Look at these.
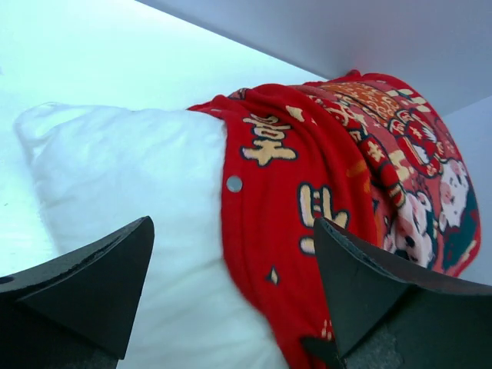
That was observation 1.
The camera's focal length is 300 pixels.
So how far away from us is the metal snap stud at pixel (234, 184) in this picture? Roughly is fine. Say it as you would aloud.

Twenty-seven centimetres.

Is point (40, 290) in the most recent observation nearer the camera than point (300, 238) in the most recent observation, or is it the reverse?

Point (40, 290) in the most recent observation.

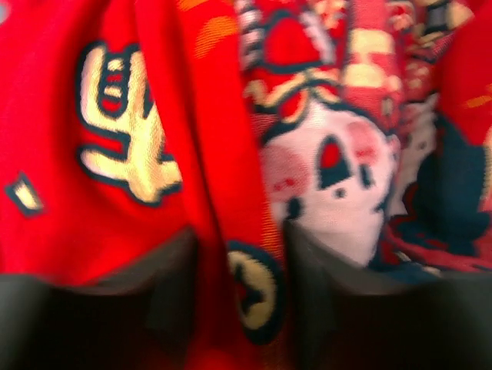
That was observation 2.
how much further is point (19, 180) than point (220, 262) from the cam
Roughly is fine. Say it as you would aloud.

Two centimetres.

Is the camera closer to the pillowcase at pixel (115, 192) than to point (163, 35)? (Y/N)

N.

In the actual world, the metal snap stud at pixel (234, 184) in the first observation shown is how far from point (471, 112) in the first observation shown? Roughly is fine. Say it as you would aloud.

Eighty centimetres.

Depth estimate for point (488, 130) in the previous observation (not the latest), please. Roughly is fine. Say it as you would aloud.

Seventy-three centimetres.

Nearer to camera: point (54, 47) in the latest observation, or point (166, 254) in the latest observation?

Point (166, 254) in the latest observation.

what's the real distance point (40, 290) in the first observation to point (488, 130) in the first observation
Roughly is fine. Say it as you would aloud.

Ninety-four centimetres.

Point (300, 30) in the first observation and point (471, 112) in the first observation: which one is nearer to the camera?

Point (300, 30) in the first observation.

